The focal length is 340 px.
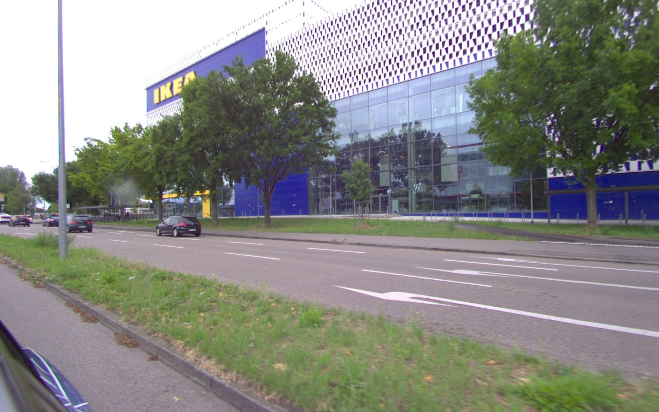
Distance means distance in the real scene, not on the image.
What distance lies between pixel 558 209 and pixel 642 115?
17.7 metres

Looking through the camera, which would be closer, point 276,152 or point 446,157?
point 276,152

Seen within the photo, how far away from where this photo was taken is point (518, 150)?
20.7 m

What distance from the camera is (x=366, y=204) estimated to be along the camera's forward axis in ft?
80.5

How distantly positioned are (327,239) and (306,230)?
5.32 m

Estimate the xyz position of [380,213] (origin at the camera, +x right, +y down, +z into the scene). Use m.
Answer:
(6.89, 1.02, 41.79)

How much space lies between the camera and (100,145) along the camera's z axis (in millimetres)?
45871

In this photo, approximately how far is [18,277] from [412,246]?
13.3m

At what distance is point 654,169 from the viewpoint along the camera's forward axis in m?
26.9

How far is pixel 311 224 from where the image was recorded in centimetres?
3042

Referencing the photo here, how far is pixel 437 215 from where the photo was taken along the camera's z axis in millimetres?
37431

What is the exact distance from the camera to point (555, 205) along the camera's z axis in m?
30.8

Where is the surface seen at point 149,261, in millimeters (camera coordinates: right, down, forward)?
(-5110, 1618, 10021)

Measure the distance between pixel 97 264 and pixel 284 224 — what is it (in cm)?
2418

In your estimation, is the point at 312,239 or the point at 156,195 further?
the point at 156,195

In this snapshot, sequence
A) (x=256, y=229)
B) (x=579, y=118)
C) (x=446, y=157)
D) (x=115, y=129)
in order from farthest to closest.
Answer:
(x=446, y=157)
(x=115, y=129)
(x=256, y=229)
(x=579, y=118)

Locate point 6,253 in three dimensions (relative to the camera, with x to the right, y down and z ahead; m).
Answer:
(-11.00, 1.63, 11.85)

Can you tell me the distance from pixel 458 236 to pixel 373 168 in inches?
316

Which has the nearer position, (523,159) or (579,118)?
(579,118)

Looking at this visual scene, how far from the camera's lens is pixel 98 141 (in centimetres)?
4915

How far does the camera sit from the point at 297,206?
1977 inches

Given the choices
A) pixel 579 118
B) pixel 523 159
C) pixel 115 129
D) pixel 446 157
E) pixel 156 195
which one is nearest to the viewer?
pixel 579 118

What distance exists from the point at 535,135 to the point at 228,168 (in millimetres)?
27451
